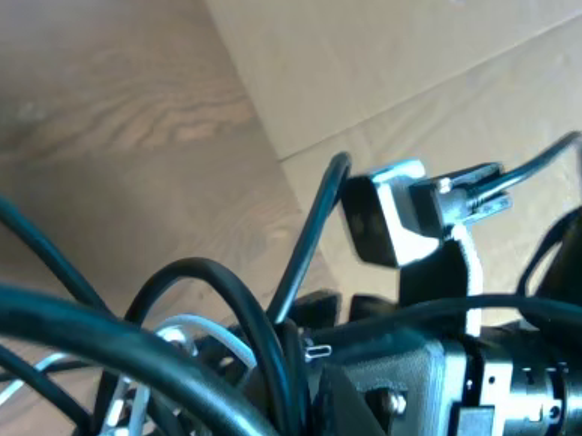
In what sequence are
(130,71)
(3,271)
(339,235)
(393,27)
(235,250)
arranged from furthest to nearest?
(339,235), (393,27), (235,250), (130,71), (3,271)

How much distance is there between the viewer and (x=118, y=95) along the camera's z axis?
0.547m

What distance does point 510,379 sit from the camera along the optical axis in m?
0.182

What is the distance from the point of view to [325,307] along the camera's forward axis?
0.736 ft

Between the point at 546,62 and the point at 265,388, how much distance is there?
30.65 inches

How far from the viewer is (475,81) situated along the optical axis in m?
0.745

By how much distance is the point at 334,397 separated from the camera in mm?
77

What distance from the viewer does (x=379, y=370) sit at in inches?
5.99

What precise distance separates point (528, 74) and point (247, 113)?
448mm

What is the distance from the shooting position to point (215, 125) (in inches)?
28.50

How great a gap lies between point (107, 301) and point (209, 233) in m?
0.194

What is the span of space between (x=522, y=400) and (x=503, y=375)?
30 millimetres

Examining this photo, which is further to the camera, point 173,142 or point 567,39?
point 567,39

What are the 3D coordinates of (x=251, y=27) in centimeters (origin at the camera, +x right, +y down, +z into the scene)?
(-6.7, -32.8, 84.4)

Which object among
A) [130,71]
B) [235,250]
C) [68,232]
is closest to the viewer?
[68,232]

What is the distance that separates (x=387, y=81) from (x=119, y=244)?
20.34 inches

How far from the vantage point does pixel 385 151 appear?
0.814 m

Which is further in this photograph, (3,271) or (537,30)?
(537,30)

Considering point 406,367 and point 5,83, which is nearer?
point 406,367

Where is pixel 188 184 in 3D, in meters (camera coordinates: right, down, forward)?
(-0.125, -0.041, 0.601)

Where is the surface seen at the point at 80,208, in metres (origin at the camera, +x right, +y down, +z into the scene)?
(-0.188, -0.009, 0.438)

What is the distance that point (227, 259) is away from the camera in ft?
2.017

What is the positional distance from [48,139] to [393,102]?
534 millimetres
